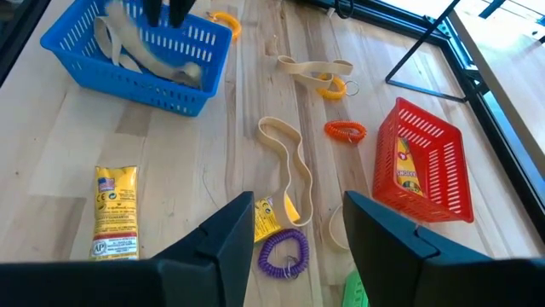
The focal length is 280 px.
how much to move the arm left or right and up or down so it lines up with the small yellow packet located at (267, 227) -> Left by 2.2 cm, down by 10.8 cm.
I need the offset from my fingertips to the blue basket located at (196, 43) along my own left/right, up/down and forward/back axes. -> Left by 11.4 cm, up by 6.3 cm, forward by 27.3 cm.
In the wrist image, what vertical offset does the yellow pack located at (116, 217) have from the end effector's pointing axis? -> Down by 7.1 cm.
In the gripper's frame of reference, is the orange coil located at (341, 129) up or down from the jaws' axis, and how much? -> Down by 5.2 cm.
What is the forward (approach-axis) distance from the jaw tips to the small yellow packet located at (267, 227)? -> 13.3 cm.
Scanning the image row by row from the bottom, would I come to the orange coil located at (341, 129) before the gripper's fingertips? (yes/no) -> No.
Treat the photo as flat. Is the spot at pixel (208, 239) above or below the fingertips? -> Below.
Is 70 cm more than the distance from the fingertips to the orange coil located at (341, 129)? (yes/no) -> Yes.
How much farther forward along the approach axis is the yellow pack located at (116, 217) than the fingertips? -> 9.3 cm.
